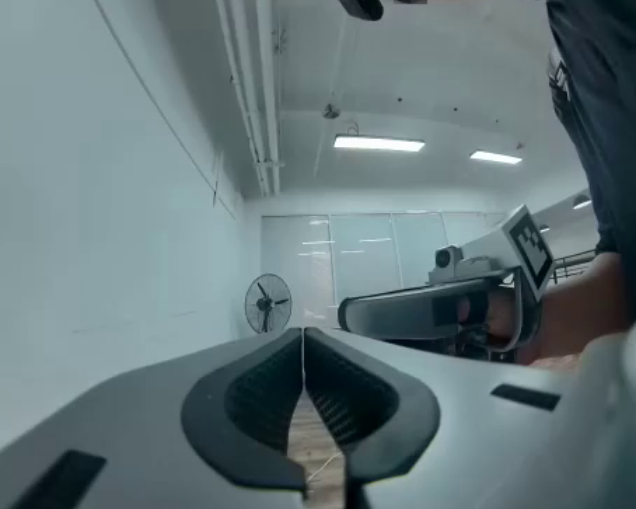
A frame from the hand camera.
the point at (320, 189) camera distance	3.42 m.
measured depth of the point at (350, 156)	3.34 m.
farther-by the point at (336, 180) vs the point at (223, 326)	1.42 m.
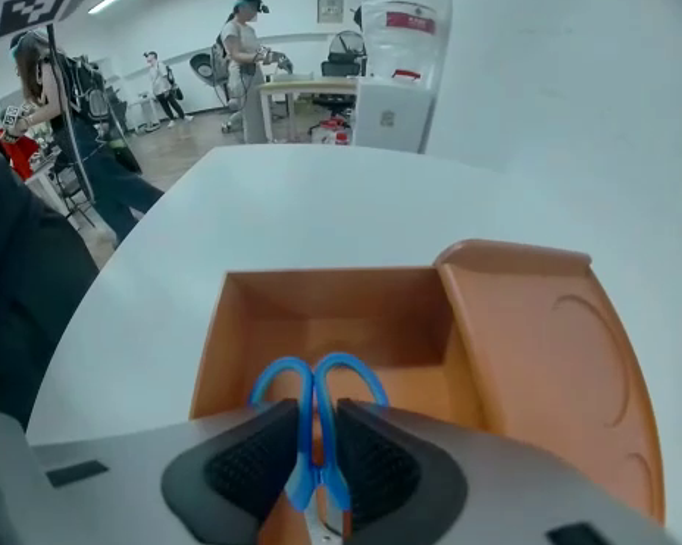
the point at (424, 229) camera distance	0.25 m.
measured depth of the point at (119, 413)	0.10 m.
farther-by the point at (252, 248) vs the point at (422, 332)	0.04 m.
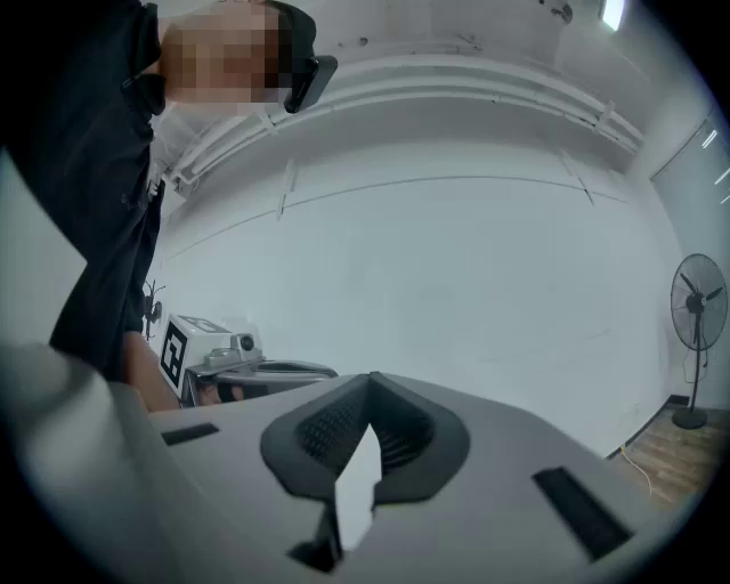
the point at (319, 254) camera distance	0.97 m.
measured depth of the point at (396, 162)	1.02 m.
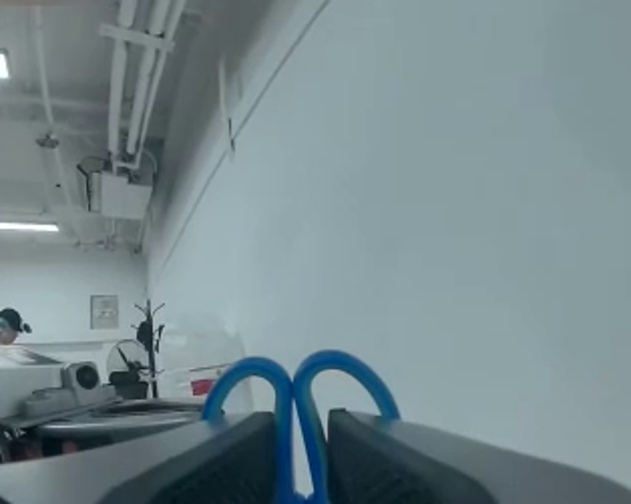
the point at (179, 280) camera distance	2.10 m.
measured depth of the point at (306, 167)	0.82 m.
